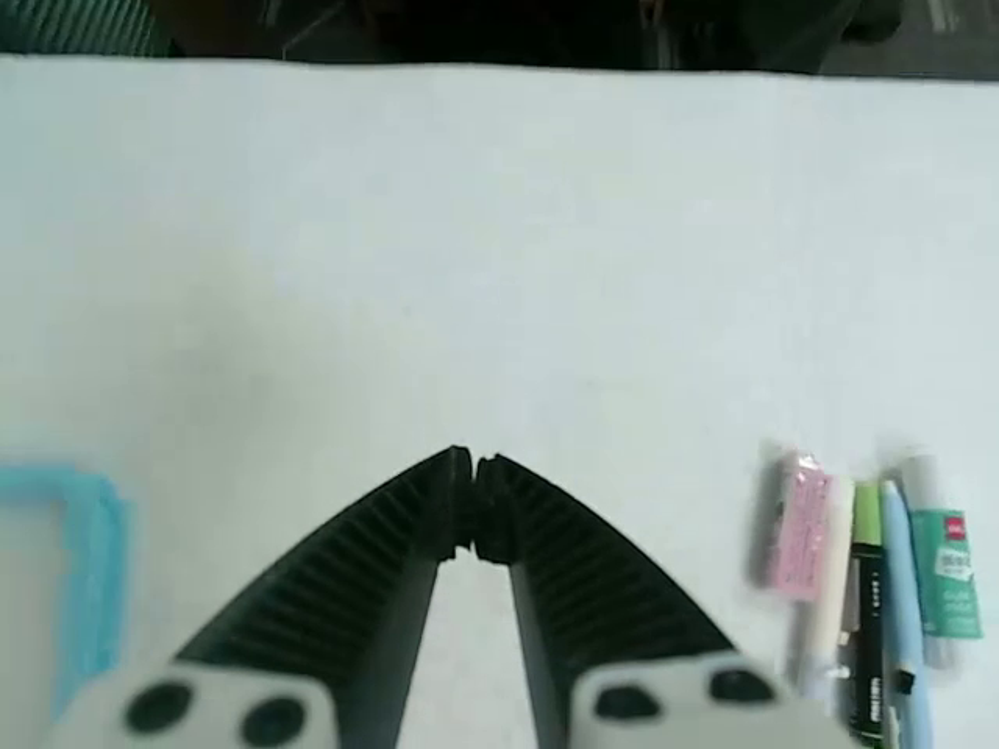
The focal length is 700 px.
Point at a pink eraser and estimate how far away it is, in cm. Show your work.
Position in the image: (799, 534)
Endpoints: (790, 598), (809, 455)
Apparent span = sqrt((809 - 790)^2 + (598 - 455)^2) = 144 px
Physical span ≈ 6.2 cm
Distance = focal length * physical span / apparent span = 700 * 6.2 / 144 = 30.1 cm
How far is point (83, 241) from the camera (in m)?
0.361
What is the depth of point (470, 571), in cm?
30.5
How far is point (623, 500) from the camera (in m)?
0.311
